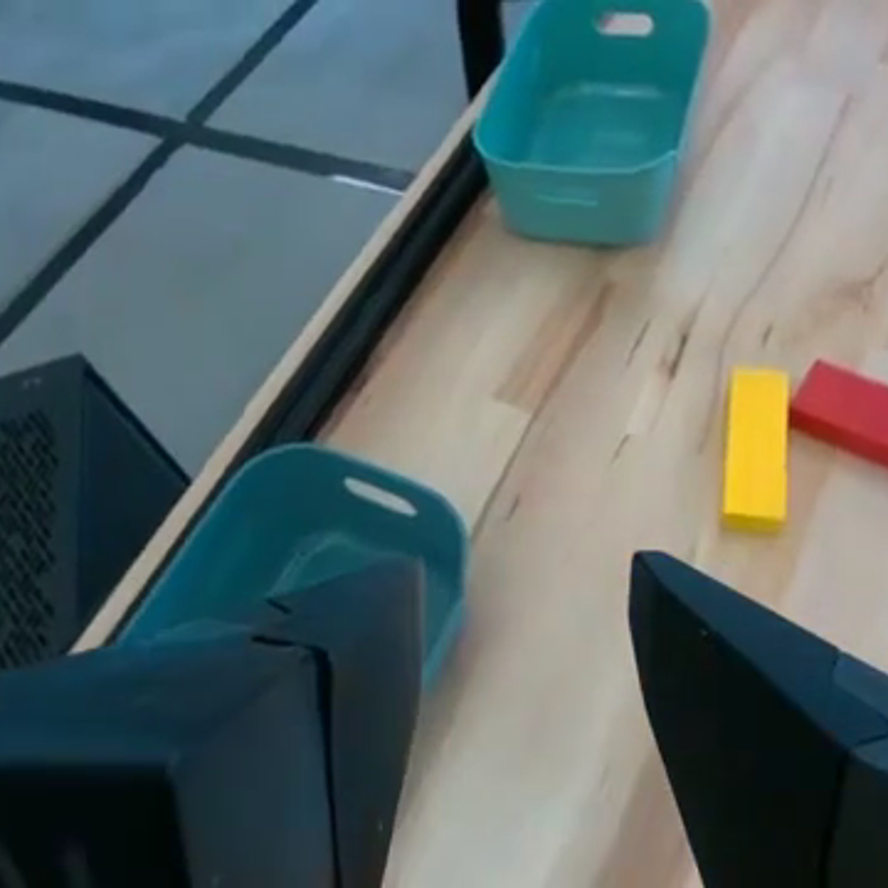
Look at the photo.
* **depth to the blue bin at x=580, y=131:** 49 centimetres
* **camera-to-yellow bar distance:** 35 centimetres
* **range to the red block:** 34 centimetres
